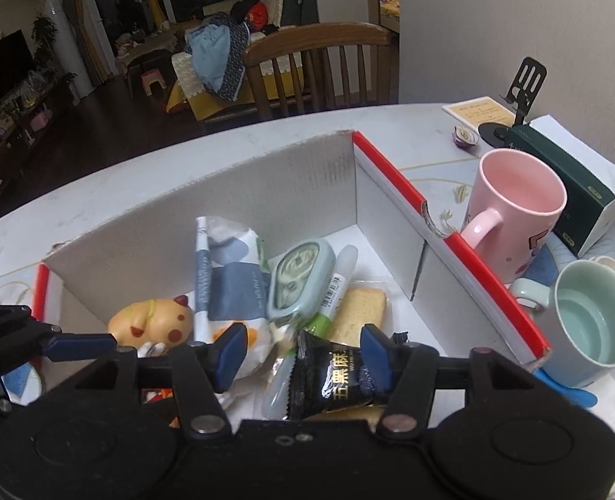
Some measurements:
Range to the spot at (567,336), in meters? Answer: 0.147 m
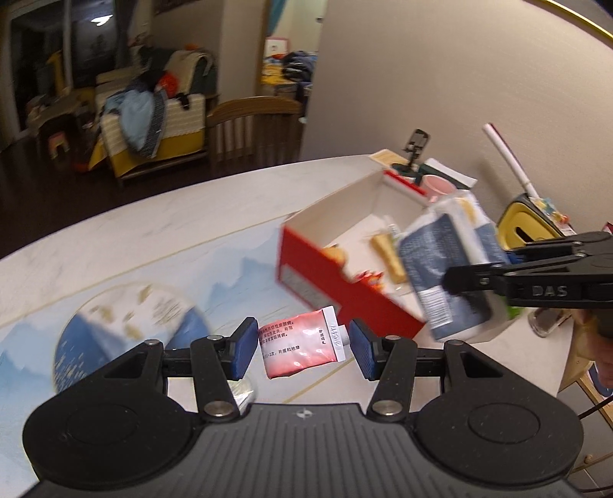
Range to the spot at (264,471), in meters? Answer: 0.041 m
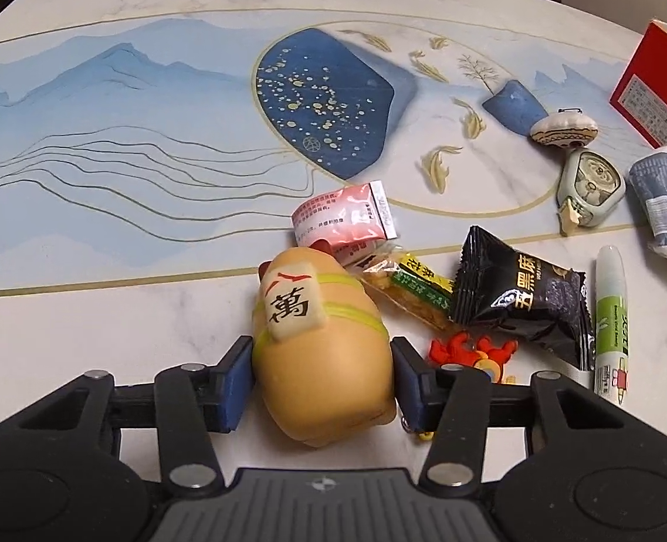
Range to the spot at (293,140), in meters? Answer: 0.255 m
